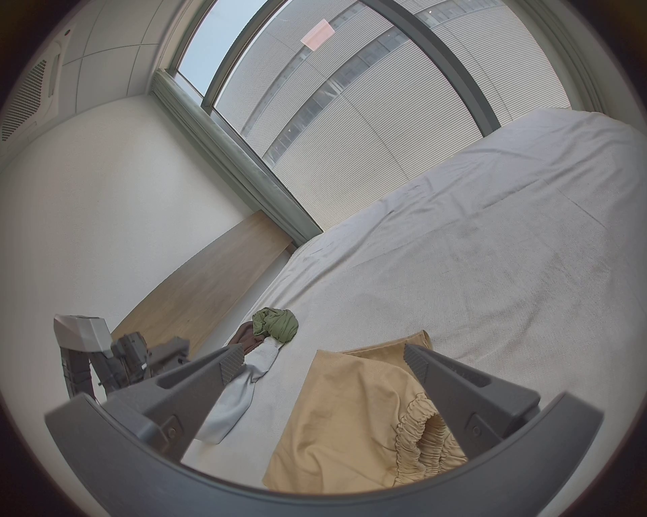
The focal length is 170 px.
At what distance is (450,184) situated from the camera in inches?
19.44

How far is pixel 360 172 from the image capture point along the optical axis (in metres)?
1.09

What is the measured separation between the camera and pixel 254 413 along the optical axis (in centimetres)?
30.0

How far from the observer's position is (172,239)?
902 mm

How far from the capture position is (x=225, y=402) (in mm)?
338

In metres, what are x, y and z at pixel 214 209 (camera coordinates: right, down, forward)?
(-0.837, -0.382, 1.194)

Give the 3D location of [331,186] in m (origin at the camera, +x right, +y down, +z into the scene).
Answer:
(0.063, -0.532, 1.225)

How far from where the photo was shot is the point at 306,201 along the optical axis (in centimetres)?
137.6

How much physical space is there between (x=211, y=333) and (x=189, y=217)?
79.7cm

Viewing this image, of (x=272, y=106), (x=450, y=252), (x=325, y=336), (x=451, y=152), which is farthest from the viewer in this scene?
(x=272, y=106)

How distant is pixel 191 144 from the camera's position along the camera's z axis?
1186 mm

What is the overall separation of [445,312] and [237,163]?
150.1cm

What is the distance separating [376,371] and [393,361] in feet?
0.14

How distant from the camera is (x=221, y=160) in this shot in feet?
3.89

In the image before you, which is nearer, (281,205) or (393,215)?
(393,215)

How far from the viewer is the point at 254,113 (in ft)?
3.57

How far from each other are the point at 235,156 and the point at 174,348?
4.551 ft

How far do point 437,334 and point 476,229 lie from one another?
0.23 meters

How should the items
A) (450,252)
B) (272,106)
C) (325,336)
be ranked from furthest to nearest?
1. (272,106)
2. (325,336)
3. (450,252)

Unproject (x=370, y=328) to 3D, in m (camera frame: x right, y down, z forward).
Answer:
(0.087, 0.127, 0.301)

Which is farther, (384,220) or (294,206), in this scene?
(294,206)

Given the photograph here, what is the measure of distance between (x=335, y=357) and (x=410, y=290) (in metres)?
0.18

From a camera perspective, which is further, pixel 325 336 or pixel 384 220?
pixel 384 220
